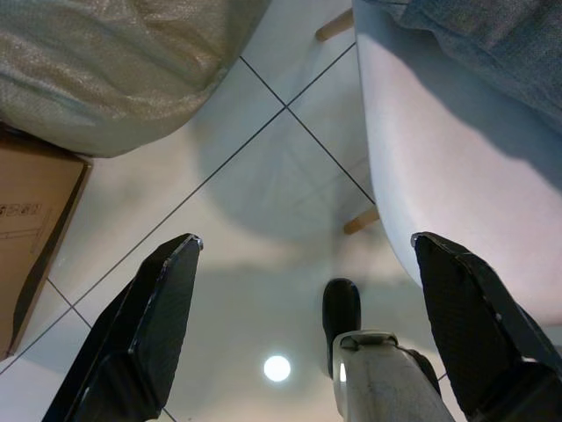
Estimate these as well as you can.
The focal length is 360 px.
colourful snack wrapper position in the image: Not in the image
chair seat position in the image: (457, 193)
